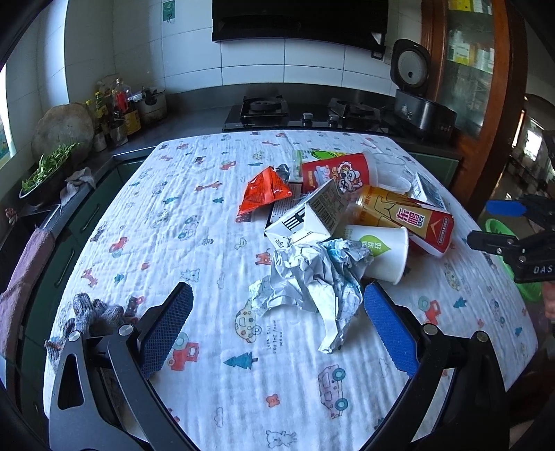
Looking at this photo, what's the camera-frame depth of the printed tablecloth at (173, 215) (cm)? 32.5
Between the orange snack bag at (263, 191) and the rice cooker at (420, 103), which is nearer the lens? orange snack bag
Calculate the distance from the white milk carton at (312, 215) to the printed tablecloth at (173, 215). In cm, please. 24.3
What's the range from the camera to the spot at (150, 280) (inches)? 9.1
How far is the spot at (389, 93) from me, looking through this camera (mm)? 998
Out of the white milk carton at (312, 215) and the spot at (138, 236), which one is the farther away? spot at (138, 236)
